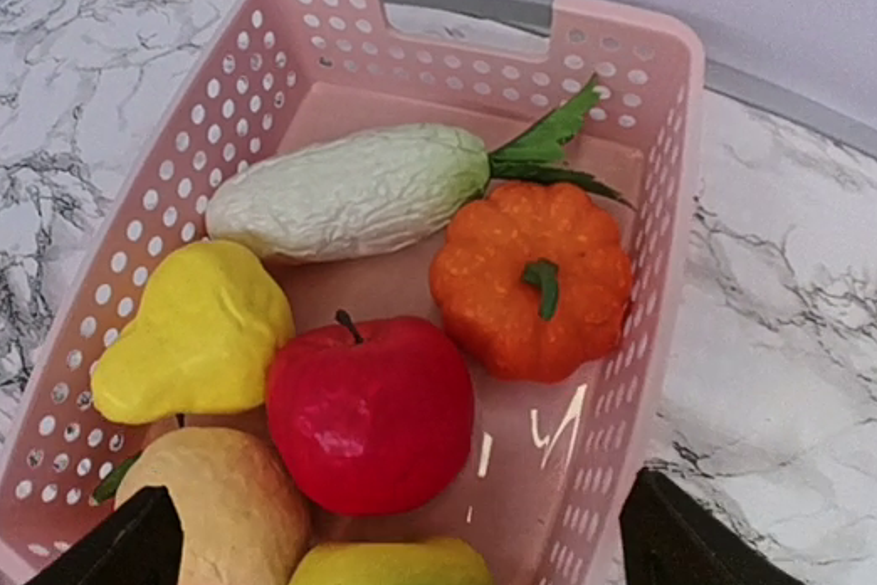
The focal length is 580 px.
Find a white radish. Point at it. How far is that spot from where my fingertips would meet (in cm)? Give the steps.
Where the fingertips would meet: pixel (404, 515), depth ≈ 9.4 cm
White radish: pixel (353, 189), depth ≈ 23.7 cm
Ahead = object depth − fingertip depth = 23.7 − 9.4 = 14.3 cm
Right of the fingertips ≈ -1.8 cm
Down from the fingertips ≈ -6.6 cm
Total distance = √(ahead² + right² + down²) = √(14.3² + (-1.8)² + (-6.6)²) = 15.9 cm
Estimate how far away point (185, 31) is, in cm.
38.1
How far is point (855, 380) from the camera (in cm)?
20.7
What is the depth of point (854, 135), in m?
0.259
